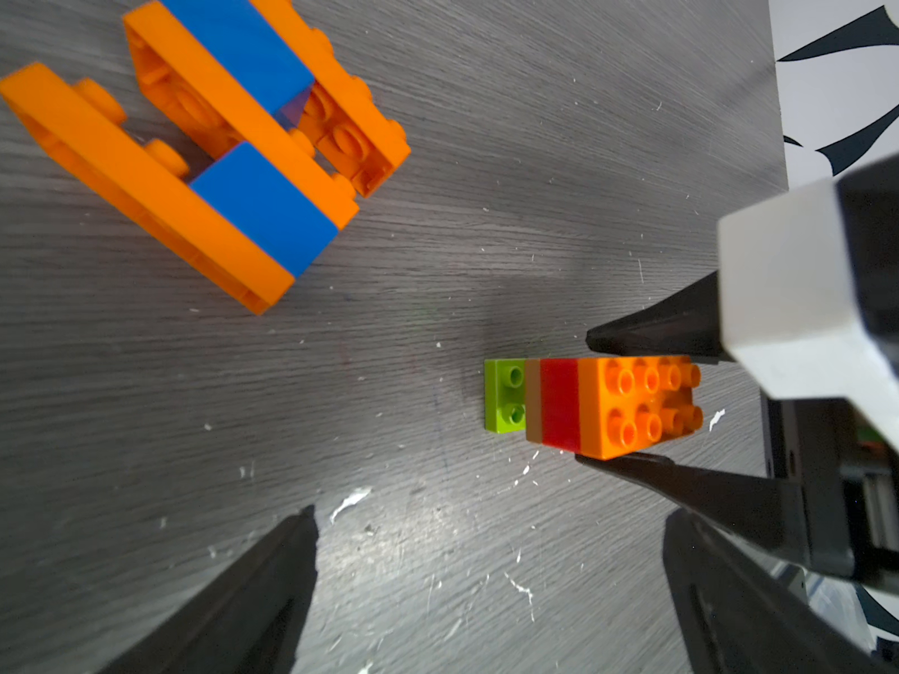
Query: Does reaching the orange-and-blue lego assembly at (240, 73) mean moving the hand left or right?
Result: left
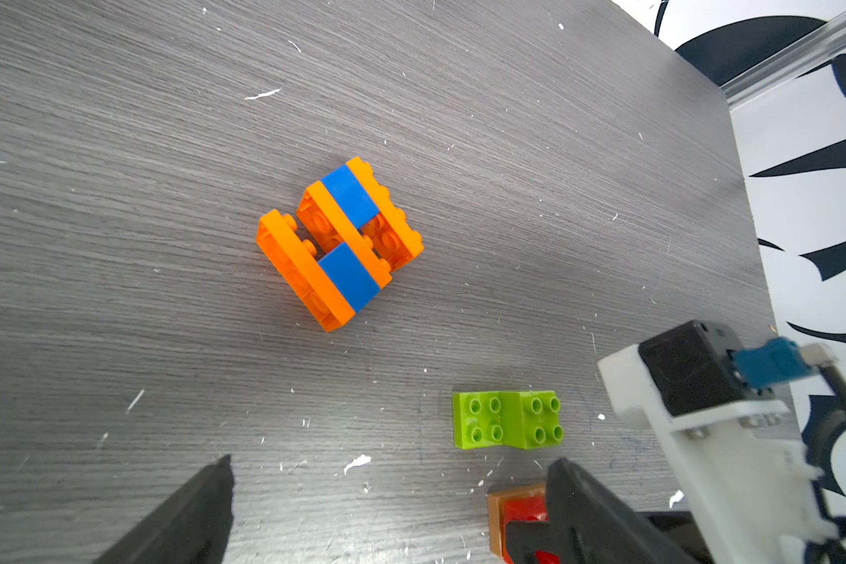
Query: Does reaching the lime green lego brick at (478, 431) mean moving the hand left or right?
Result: right
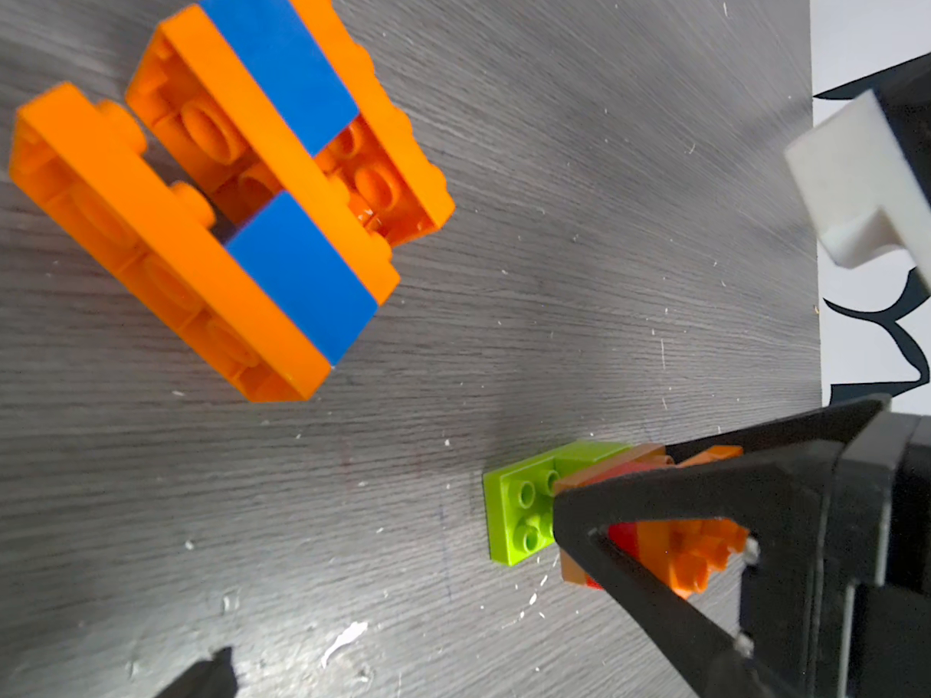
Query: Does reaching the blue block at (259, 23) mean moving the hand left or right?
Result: left
